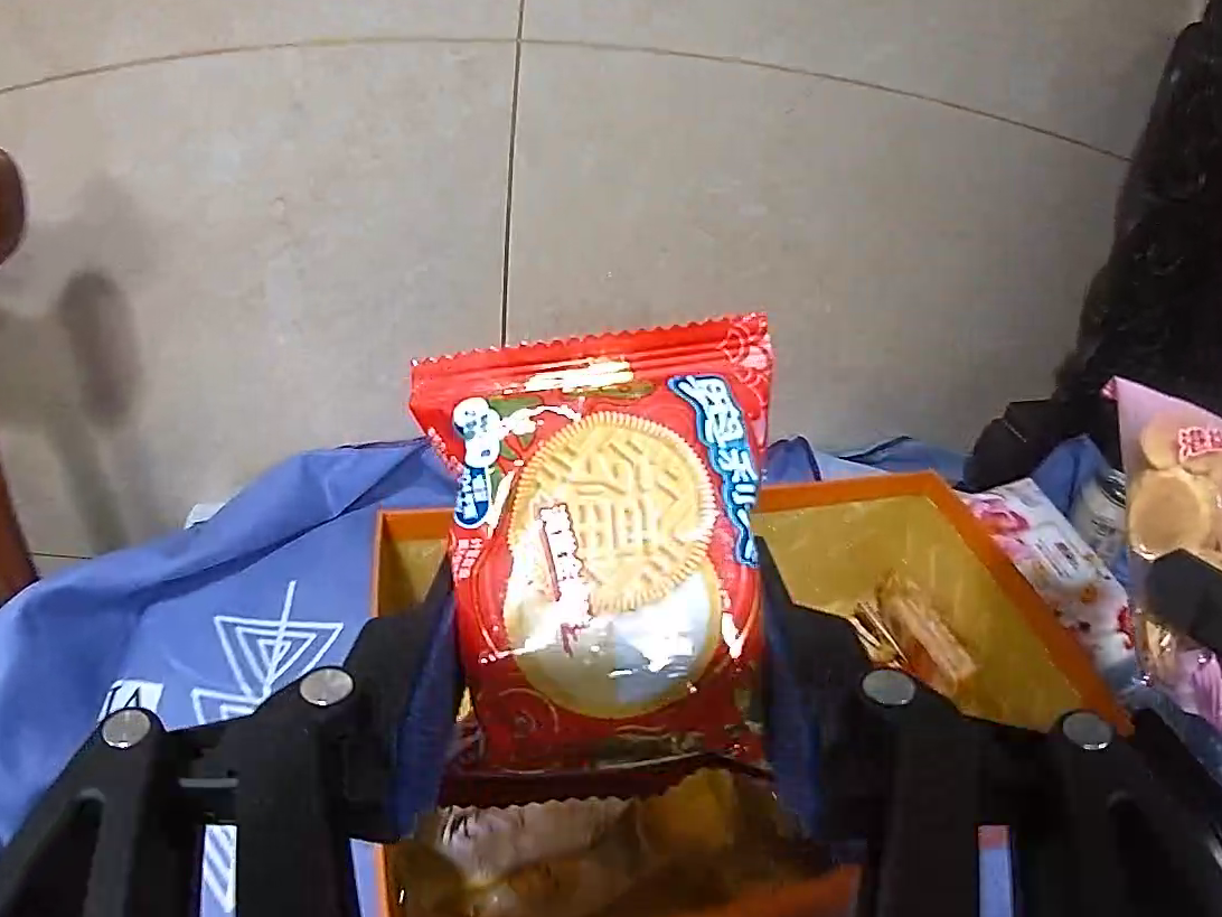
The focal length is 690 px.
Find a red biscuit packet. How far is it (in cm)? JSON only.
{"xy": [605, 460], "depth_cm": 10.3}
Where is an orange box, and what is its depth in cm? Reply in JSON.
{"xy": [836, 536], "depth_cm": 40.7}
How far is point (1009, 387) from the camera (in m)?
0.565
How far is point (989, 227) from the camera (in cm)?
46.9
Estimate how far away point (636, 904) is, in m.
0.241
